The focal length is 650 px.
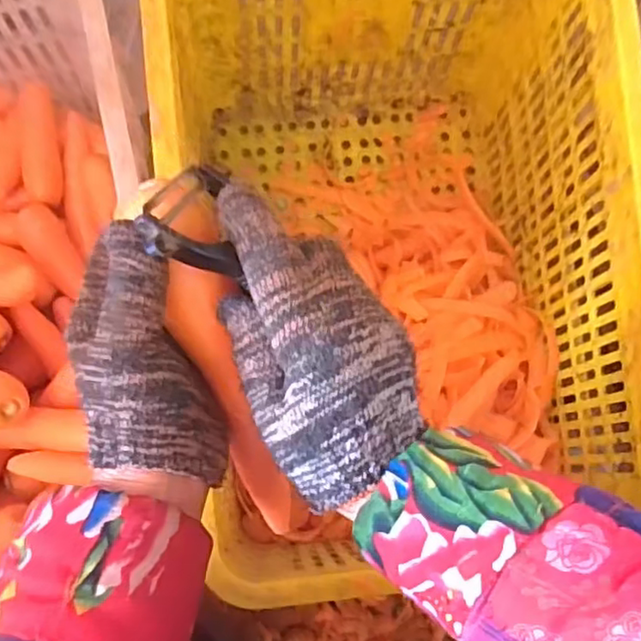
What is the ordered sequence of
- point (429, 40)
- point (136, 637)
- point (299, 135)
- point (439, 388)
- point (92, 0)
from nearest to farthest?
point (136, 637) < point (92, 0) < point (439, 388) < point (429, 40) < point (299, 135)

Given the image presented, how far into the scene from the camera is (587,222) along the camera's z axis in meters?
0.588

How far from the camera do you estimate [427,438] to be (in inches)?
10.92

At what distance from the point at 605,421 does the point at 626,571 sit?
34.9cm

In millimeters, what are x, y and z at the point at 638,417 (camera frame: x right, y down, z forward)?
(246, 79, 504)

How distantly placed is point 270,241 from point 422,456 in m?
0.108

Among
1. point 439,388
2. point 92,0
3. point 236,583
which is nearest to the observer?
point 236,583

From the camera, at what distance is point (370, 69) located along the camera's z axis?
77.4cm

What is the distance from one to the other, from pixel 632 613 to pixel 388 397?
0.404 feet

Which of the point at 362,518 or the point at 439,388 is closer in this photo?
the point at 362,518

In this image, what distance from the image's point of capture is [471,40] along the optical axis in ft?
2.419

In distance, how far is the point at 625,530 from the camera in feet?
0.805

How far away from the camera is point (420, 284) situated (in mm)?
682

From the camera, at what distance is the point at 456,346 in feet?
2.087

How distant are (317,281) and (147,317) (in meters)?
0.072

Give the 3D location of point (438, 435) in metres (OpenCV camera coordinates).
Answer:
(0.052, 0.052, 0.279)

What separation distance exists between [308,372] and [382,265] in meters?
0.486

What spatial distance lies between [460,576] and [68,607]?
0.158 m

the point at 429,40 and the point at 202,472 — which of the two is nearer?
the point at 202,472

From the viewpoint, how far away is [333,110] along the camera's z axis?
0.830m

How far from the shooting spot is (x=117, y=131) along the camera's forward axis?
0.513 meters

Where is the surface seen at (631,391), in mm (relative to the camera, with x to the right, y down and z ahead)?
(243, 60, 515)
